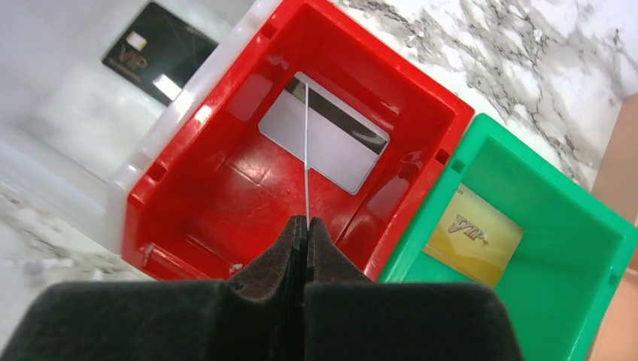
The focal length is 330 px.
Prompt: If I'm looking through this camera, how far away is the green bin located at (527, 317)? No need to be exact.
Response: 210 mm.

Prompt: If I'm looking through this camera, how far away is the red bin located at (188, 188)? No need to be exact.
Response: 189 mm.

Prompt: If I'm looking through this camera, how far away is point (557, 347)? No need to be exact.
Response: 179 mm.

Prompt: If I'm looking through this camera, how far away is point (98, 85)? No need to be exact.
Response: 224 mm.

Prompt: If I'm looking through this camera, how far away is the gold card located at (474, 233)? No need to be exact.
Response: 249 mm.

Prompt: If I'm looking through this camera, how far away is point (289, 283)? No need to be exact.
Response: 77 mm.

